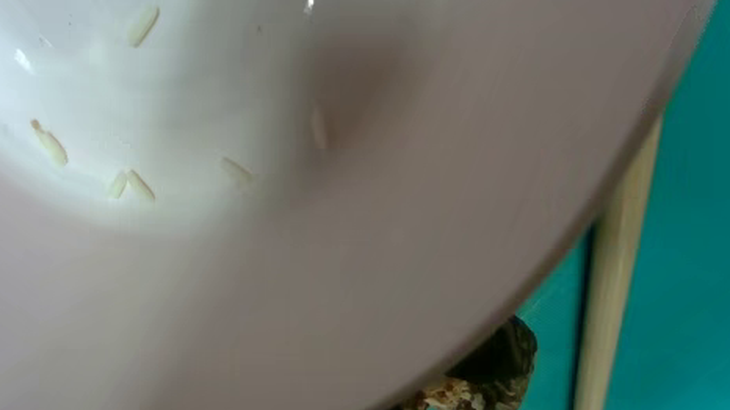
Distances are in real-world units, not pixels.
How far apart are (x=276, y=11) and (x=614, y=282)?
7.4cm

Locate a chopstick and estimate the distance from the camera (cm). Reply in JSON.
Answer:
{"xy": [616, 309], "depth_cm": 9.3}

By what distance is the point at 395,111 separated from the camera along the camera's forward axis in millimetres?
84

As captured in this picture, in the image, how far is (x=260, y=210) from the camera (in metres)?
0.094

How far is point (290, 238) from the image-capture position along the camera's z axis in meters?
0.090

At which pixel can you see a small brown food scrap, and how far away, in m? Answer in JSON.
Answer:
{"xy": [481, 395], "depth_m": 0.092}

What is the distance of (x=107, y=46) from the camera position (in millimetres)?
90

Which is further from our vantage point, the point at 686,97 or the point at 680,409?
the point at 680,409

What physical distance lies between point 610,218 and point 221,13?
0.240ft

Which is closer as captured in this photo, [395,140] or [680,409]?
[395,140]

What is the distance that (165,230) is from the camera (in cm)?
9.8

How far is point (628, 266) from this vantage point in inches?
3.53

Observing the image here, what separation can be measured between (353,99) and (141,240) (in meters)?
0.050

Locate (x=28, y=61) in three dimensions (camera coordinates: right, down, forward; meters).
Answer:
(-0.062, -0.026, 0.091)

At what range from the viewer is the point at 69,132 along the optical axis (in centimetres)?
9.4

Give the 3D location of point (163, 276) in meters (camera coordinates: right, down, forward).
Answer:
(-0.039, 0.014, 0.096)

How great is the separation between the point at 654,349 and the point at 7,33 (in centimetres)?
13.5

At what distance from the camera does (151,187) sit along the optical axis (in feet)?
0.318
